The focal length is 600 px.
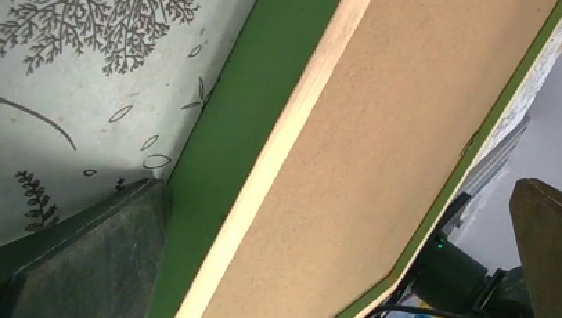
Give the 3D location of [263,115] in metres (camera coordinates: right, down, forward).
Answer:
(-0.004, -0.010, 0.141)

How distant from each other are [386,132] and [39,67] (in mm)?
168

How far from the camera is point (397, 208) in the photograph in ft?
1.153

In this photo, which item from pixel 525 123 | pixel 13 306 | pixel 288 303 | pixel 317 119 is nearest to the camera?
pixel 13 306

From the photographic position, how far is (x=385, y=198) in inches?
12.39

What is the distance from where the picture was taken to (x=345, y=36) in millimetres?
141

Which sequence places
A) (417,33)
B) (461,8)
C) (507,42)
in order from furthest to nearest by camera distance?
(507,42), (461,8), (417,33)

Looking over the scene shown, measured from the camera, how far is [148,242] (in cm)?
13.7

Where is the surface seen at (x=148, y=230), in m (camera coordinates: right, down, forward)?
(-0.029, 0.015, 0.137)

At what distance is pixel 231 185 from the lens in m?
0.147

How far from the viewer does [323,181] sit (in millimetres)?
223

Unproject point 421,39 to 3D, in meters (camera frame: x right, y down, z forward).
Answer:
(0.053, -0.045, 0.218)

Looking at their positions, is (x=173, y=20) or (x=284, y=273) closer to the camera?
(x=173, y=20)

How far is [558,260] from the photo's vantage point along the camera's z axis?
0.111 meters

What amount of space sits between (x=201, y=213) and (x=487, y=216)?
0.807 m

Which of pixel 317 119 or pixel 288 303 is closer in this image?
pixel 317 119

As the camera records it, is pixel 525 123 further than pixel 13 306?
Yes

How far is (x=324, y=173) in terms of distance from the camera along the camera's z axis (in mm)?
218

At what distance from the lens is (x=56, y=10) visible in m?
0.100

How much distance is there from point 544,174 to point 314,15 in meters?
0.765

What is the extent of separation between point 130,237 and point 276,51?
0.051 meters

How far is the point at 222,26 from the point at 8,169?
53 millimetres

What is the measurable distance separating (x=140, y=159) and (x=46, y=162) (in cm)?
2.6
